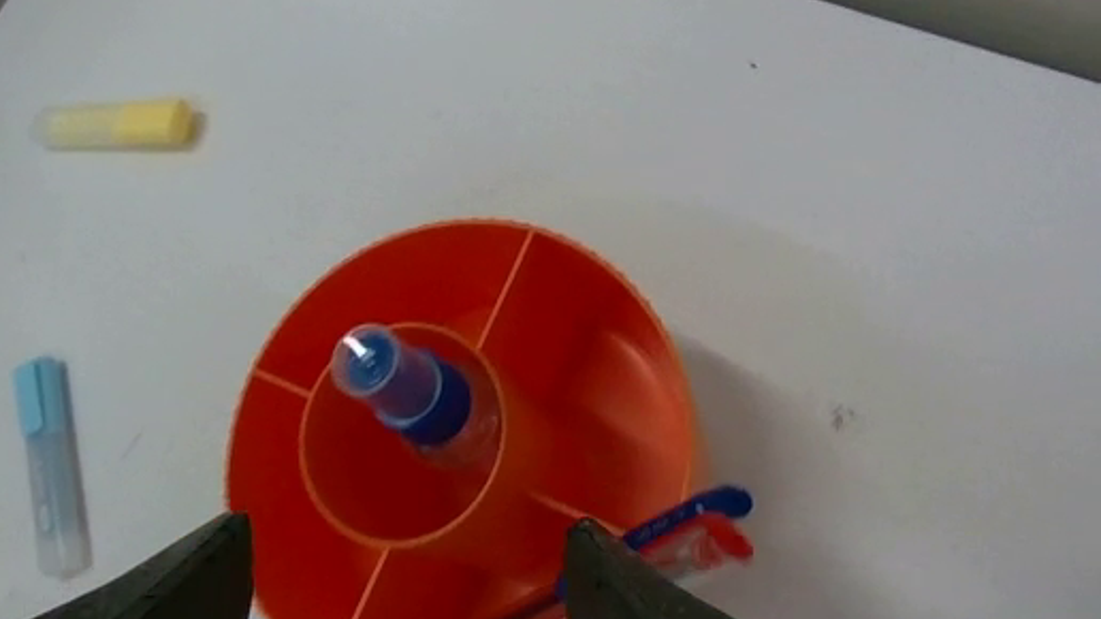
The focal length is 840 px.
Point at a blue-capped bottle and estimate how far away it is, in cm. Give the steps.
Location: (404, 385)
Edge pixels: (399, 434), (438, 356)
Size in pixels = √((438 - 399)² + (434 - 356)²) = 87 px
Real size ≈ 2.2 cm
Distance from the camera = focal length × real size / size in pixels = 840 × 2.2 / 87 = 21.2 cm
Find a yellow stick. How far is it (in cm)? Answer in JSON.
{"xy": [120, 124], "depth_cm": 45.4}
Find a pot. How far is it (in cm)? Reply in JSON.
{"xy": [600, 381], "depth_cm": 30.1}
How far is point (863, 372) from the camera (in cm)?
29.4
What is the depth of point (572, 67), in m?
0.367
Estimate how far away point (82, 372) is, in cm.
44.1
